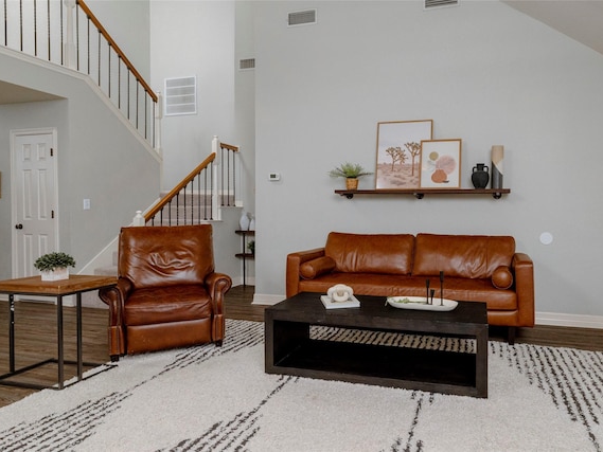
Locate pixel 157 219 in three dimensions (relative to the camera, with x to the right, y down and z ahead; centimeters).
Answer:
(-211, -9, 732)

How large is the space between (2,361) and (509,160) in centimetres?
472

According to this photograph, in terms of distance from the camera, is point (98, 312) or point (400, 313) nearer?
point (400, 313)

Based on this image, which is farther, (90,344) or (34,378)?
(90,344)

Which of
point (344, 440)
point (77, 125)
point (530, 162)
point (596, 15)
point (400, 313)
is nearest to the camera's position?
point (344, 440)

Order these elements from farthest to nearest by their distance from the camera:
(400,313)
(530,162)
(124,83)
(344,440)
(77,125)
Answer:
(124,83)
(77,125)
(530,162)
(400,313)
(344,440)

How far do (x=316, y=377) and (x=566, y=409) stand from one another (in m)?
1.41

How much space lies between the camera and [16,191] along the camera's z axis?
629 cm

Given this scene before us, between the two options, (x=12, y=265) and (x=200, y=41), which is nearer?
(x=12, y=265)

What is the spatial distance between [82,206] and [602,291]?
577cm

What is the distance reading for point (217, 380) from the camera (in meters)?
3.15

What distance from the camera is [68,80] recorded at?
585 cm

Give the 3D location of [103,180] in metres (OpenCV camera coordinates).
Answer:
(-2.56, -0.59, 6.47)

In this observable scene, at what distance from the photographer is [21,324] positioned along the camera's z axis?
15.8ft

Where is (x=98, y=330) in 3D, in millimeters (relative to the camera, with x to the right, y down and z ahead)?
(-1864, 961, 4580)

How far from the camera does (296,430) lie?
242cm

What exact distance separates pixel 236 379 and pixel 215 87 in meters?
6.51

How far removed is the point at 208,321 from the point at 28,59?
3.57 m

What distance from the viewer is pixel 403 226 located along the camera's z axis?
531cm

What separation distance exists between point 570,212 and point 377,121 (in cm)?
211

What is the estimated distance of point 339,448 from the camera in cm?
223

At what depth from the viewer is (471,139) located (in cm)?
505

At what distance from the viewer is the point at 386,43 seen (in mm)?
5331
